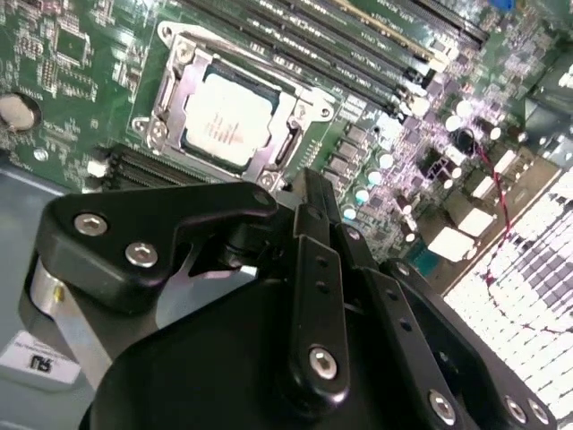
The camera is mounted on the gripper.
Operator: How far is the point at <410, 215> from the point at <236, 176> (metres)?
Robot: 0.12 m.
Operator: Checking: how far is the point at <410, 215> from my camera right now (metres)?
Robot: 0.24 m.
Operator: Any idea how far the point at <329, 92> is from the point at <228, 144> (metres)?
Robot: 0.06 m.
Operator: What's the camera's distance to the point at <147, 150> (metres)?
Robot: 0.22 m.
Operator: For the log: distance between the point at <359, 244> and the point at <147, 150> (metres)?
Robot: 0.16 m.
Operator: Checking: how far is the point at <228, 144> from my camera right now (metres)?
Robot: 0.21 m.
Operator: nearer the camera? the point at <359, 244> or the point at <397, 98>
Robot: The point at <359, 244>.
